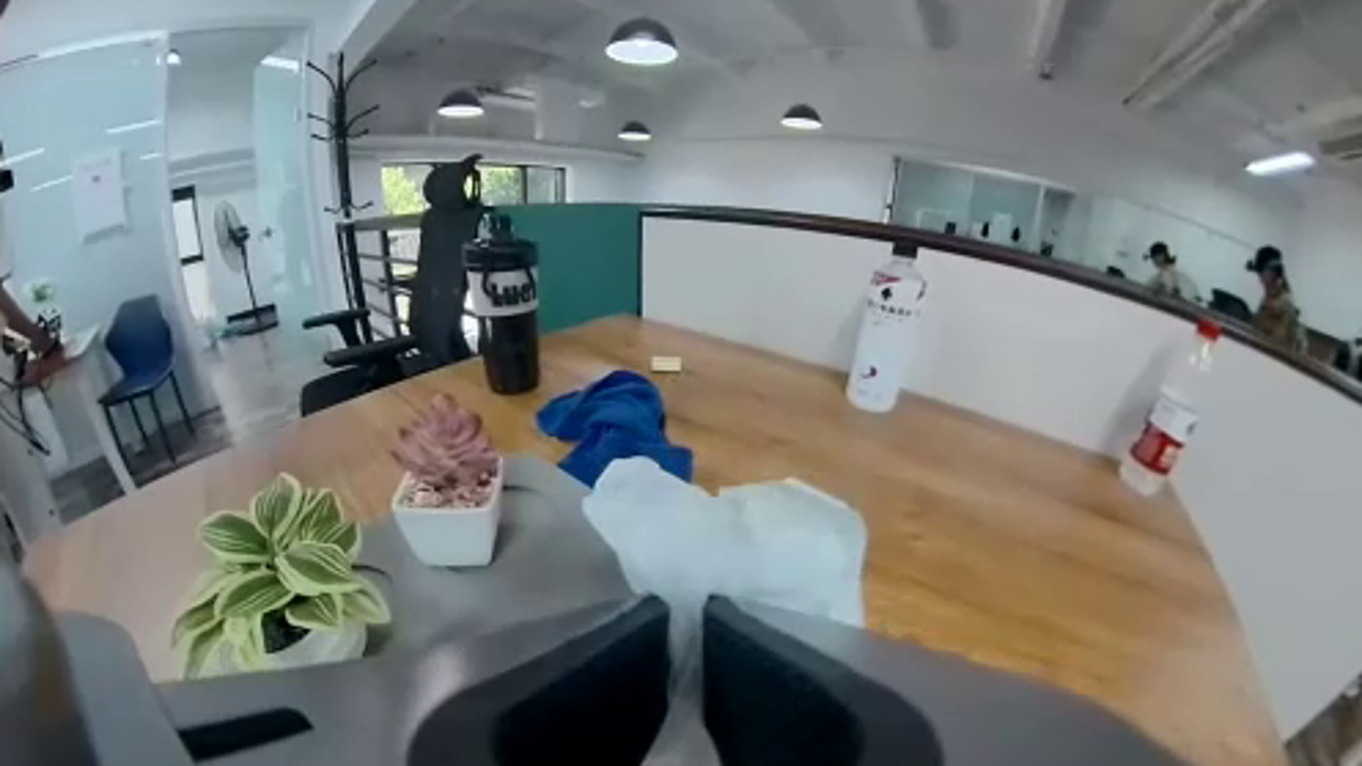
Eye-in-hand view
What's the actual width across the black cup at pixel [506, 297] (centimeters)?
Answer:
It's about 7.9 cm across.
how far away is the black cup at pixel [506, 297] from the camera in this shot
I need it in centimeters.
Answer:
About 43.8 cm from the camera.
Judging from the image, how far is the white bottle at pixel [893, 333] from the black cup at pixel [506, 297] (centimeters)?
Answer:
I get 45.3 cm.
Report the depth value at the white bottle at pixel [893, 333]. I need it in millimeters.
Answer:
464 mm, roughly.
